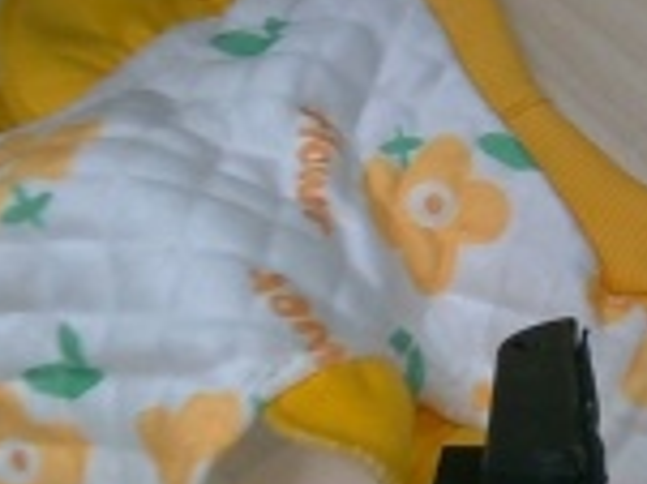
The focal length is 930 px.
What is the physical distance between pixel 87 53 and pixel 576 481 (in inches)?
6.14

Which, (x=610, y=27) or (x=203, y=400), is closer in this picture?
(x=203, y=400)

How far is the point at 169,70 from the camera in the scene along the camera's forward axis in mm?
191

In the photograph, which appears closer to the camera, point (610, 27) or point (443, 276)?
point (443, 276)

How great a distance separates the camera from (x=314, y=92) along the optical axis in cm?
18.0

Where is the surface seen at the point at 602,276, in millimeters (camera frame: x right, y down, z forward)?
(49, 6, 161)

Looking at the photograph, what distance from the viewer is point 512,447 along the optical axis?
7.4 cm

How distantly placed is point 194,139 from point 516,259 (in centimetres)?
5.9

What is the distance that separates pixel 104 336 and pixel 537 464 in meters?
0.101

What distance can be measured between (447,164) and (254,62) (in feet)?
0.133

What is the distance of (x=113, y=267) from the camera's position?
0.525 ft

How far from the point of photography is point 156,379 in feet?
0.503

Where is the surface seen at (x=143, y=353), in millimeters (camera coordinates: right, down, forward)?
(-27, 18, 155)

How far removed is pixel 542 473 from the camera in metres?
0.070

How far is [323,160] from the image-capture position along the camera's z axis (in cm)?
17.1

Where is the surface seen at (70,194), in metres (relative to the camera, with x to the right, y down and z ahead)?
(-0.039, -0.007, 0.166)

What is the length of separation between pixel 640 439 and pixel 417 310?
0.151 ft

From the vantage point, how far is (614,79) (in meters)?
0.200

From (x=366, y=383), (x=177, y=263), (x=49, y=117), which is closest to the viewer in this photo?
(x=366, y=383)

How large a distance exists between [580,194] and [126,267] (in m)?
0.079

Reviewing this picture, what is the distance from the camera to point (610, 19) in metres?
0.208

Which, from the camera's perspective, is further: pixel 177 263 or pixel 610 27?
pixel 610 27

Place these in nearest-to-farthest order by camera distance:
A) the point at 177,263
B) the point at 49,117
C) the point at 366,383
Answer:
1. the point at 366,383
2. the point at 177,263
3. the point at 49,117
